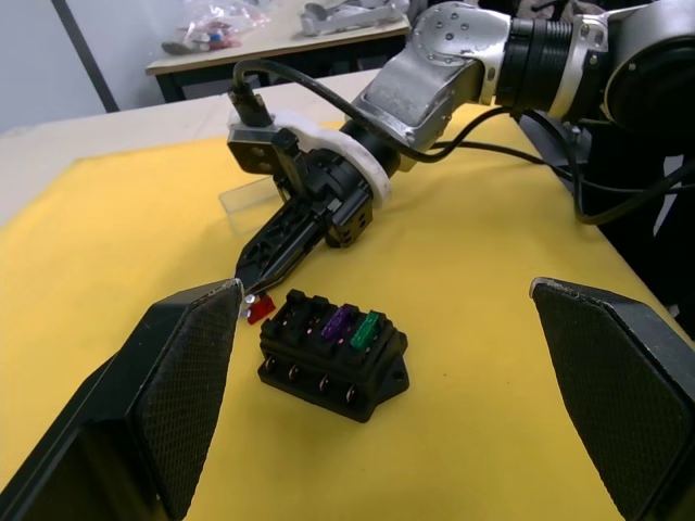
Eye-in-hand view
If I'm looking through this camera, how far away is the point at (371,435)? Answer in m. 0.192
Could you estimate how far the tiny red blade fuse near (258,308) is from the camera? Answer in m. 0.260
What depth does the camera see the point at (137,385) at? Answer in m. 0.060
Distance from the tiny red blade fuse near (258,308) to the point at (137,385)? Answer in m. 0.202
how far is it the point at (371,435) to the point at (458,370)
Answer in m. 0.053
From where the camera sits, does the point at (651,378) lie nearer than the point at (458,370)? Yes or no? Yes
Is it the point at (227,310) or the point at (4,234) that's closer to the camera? point at (227,310)
